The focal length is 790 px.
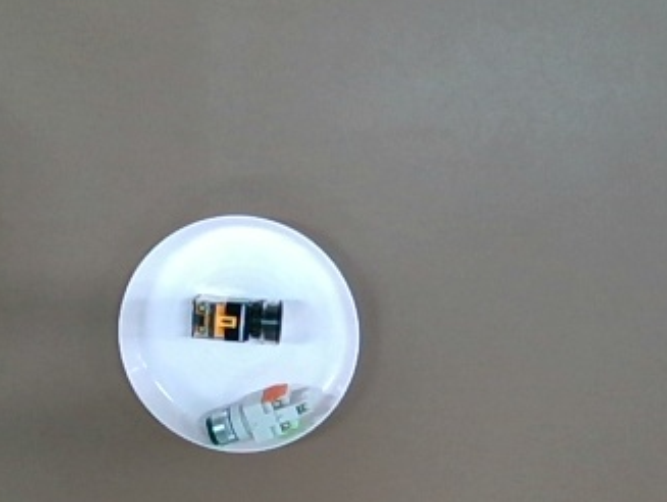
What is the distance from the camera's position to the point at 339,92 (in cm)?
60.0

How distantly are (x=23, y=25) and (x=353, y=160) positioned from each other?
0.266 metres

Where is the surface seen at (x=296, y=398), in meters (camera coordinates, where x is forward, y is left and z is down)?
(0.606, 0.029, 0.115)

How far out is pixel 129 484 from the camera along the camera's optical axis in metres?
0.630

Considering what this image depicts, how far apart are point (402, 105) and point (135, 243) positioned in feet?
0.752

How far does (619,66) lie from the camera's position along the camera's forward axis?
595mm

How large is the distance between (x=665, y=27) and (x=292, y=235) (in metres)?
0.310

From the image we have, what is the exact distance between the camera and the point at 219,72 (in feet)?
1.972

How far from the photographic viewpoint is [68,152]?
60.8cm

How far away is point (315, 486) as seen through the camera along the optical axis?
627 mm

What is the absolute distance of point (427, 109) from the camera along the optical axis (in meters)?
0.600

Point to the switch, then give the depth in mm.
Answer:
[237, 319], 584 mm

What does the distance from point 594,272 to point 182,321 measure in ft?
1.049

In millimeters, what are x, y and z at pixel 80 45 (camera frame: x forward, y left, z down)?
(601, 189, -152)

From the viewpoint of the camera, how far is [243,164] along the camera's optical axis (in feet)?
1.991
